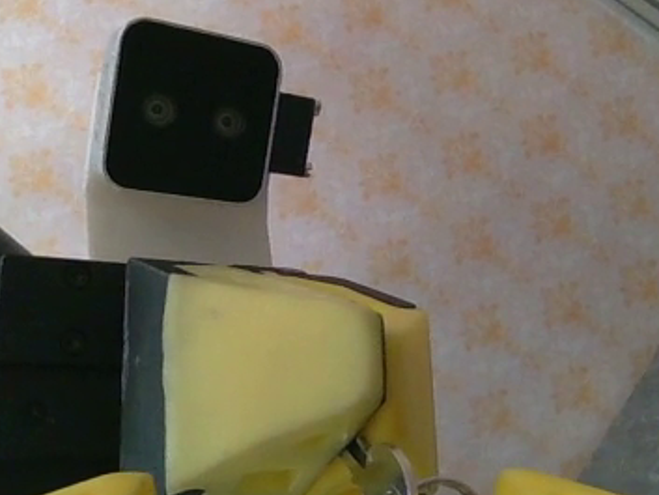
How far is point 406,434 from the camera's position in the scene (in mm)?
102

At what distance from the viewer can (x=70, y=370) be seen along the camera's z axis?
181mm

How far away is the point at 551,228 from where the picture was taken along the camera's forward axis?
2.674ft

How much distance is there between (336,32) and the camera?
803mm

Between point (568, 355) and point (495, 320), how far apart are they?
0.298 ft

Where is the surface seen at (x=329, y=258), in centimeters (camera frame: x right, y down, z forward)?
(0.0, 1.2, 79.4)

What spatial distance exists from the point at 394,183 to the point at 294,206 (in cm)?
11.3

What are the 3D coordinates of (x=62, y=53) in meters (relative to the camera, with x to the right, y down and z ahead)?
(-0.289, -0.210, 0.778)

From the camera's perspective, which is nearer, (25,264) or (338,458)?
(338,458)

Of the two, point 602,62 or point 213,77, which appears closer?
point 213,77

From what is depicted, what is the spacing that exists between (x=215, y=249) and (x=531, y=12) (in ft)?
2.34

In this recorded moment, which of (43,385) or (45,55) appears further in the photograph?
(45,55)

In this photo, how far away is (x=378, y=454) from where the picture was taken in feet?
0.32

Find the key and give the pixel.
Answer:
[378, 492]

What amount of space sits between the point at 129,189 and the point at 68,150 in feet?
2.04

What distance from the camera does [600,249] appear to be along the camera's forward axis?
2.686 feet

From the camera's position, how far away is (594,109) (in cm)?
82.3

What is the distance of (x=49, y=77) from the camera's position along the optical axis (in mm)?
776
